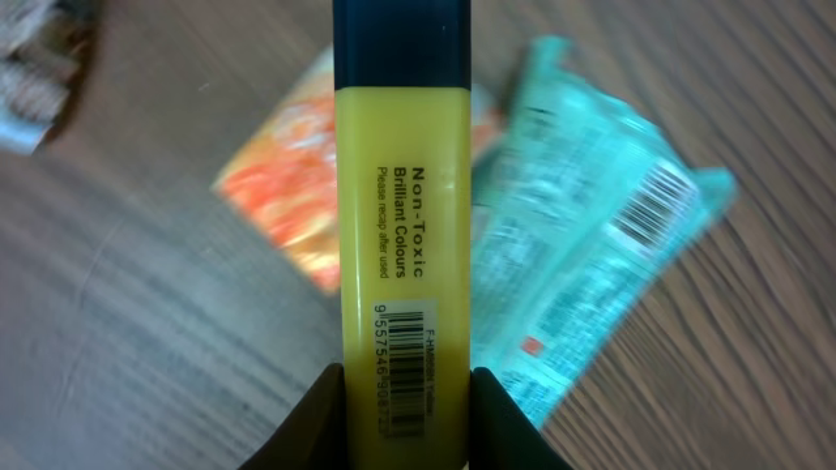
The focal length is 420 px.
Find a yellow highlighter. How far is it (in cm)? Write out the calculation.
Location: (401, 38)
Opposite edges: (341, 235), (468, 235)
Apparent size = 468 - 341 = 127 px
Actual size ~ 2.3 cm
Distance from the camera = focal length * actual size / apparent size = 420 * 2.3 / 127 = 7.6 cm
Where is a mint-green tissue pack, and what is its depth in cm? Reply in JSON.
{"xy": [593, 206], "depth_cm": 13.0}
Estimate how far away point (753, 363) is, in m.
0.16
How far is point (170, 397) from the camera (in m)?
0.17
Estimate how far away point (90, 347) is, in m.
0.17
